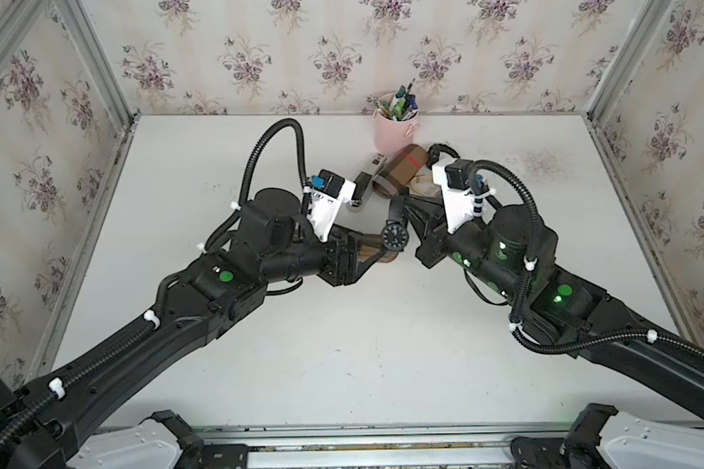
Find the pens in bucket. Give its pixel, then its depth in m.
(403, 105), 1.070 m
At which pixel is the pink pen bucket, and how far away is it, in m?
(391, 136), 1.087 m
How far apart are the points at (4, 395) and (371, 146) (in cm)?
84.6
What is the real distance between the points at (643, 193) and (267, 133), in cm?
93.0
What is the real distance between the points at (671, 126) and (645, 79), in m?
0.14
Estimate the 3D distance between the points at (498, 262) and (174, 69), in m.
0.88
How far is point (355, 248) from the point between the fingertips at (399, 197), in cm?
11.1
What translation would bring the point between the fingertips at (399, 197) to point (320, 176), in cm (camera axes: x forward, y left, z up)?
-4.3, 11.1, 3.1
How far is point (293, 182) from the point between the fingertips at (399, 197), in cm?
15.9
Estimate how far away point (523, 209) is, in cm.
56.4
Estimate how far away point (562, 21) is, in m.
1.08
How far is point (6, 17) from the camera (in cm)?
82.2
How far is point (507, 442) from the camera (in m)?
0.78
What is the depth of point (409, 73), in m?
1.17
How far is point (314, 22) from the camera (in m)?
1.07
